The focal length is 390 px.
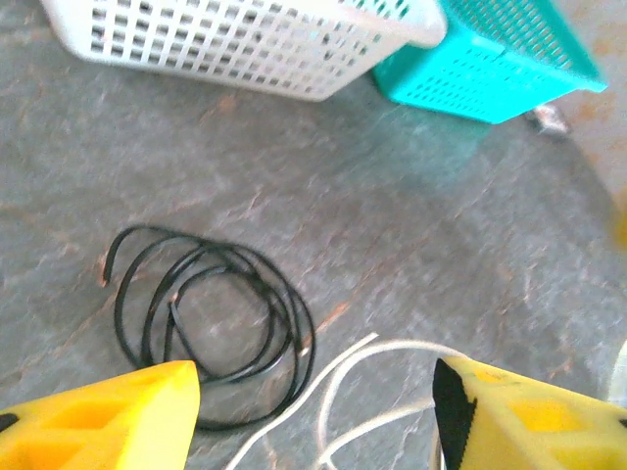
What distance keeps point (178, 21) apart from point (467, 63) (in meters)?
0.24

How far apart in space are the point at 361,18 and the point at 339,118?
0.13 meters

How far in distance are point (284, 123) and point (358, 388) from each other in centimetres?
19.7

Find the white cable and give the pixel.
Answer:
[368, 387]

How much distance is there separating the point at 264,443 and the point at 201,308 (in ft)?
0.25

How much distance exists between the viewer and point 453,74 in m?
0.34

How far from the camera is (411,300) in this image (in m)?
0.28

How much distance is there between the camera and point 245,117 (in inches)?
11.15

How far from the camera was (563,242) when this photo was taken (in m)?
0.43

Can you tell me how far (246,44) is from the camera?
0.23 metres

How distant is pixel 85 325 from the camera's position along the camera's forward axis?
0.18m

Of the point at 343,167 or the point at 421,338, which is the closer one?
the point at 421,338

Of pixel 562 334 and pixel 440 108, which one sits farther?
pixel 440 108

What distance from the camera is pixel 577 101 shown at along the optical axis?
62.4 cm

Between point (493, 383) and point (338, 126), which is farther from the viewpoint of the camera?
point (338, 126)

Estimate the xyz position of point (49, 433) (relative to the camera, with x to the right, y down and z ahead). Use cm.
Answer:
(-4.2, 3.2, 6.2)

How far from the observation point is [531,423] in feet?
0.23

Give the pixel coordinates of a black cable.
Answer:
[211, 313]

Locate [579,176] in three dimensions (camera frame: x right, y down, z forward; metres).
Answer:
(0.378, -0.083, 0.533)
